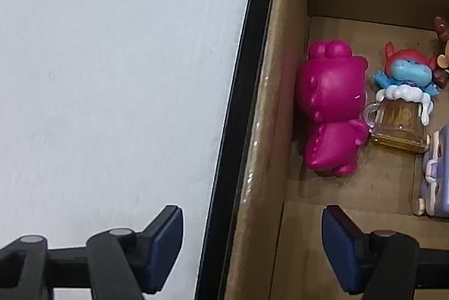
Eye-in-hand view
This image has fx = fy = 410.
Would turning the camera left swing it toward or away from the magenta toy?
away from

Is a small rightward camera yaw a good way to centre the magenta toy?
yes

